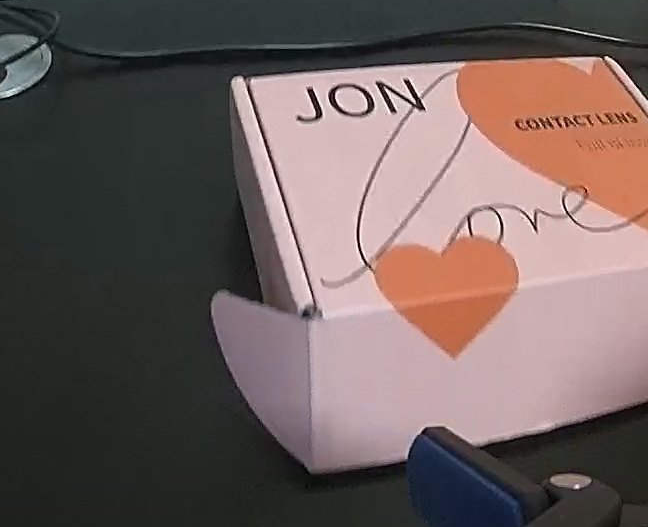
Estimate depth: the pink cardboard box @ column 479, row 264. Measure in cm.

Approximately 23.0 cm

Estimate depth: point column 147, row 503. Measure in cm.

Approximately 22.8 cm

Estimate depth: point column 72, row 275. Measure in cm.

Approximately 28.6 cm

